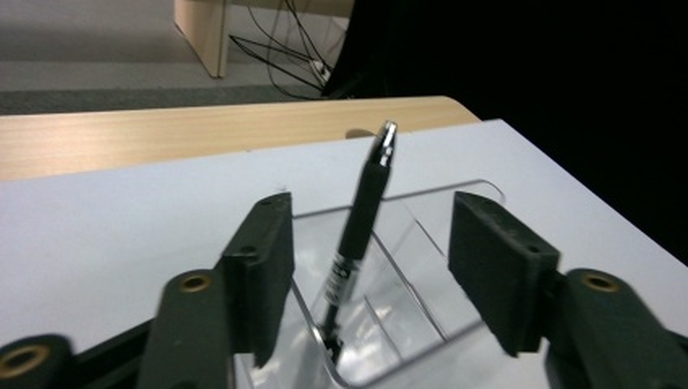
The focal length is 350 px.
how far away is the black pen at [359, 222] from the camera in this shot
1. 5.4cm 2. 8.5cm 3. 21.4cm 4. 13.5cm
4

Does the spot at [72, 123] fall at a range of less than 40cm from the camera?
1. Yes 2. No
1

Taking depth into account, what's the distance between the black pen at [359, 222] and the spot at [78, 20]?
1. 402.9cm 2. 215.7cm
2

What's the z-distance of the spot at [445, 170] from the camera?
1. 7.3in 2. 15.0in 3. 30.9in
2

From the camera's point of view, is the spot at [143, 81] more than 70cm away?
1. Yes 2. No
1

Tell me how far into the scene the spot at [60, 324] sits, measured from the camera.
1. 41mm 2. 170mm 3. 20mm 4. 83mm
2

